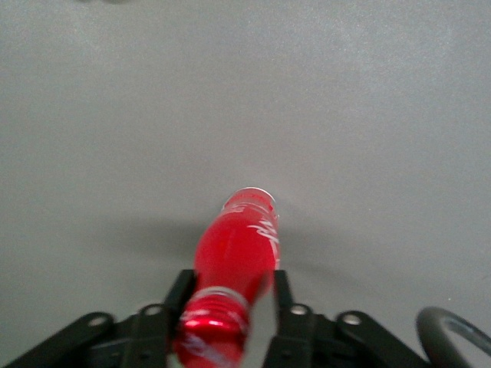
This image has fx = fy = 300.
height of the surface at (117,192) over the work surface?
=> About 0.0 centimeters
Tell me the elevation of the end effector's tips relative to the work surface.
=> About 13.6 centimeters
